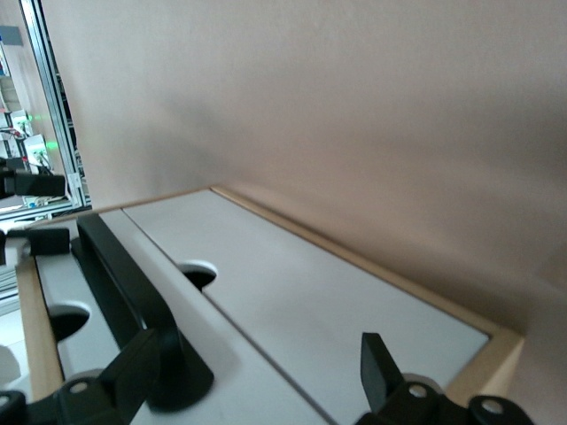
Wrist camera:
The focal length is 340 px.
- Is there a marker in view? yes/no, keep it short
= No, no marker visible.
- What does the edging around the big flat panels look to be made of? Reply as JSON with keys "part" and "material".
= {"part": "edging", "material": "wood"}
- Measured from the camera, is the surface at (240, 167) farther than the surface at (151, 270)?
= yes
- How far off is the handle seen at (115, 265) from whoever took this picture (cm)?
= 21.8
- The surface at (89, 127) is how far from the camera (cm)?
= 92.2
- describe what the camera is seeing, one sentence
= A close, tilted view of a wood-edged object with white panels, round cutouts and a black handle on a plain beige-brown surface, with black gripper parts at the bottom and metal framing and electronics at the upper left.
